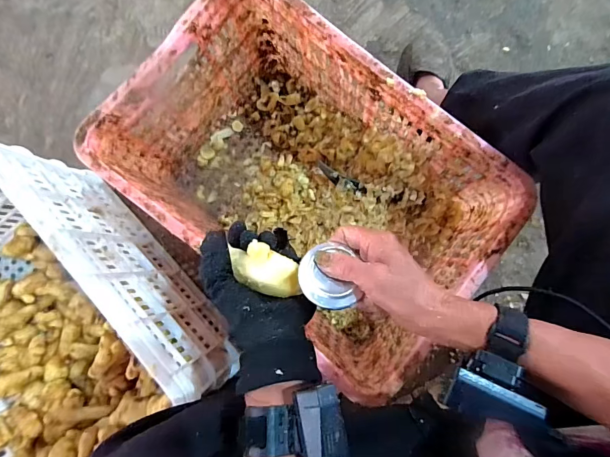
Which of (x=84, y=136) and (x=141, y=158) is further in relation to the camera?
(x=141, y=158)

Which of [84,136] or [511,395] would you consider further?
[84,136]

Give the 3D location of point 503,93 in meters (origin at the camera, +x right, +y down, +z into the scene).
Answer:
(0.275, -0.186, 0.481)

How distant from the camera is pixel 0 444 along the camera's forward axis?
2.029 feet

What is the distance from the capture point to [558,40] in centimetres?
71.7

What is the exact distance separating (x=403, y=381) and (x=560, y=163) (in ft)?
0.991

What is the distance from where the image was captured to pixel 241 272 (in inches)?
14.38

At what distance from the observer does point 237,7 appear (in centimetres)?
55.8

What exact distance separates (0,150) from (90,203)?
154mm

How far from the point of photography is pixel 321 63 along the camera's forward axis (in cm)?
57.4

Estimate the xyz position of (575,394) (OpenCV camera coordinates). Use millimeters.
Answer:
(195, 119, 254)

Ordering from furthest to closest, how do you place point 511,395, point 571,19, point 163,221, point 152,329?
point 571,19
point 152,329
point 163,221
point 511,395

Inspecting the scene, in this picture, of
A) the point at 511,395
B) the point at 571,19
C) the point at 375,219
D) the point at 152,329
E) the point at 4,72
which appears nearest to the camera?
the point at 511,395

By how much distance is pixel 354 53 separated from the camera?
1.562ft

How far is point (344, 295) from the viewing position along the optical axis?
32.8 cm

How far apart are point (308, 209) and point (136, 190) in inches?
11.67

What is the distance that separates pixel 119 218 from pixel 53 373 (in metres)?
0.282

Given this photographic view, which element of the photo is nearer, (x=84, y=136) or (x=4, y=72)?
(x=84, y=136)

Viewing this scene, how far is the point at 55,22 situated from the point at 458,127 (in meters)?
0.869

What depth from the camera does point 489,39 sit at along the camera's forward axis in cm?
73.2

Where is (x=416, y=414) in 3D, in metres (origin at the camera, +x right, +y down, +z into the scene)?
(0.121, 0.199, 0.396)

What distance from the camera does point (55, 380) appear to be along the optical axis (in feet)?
2.123

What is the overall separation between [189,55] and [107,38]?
1.313 feet
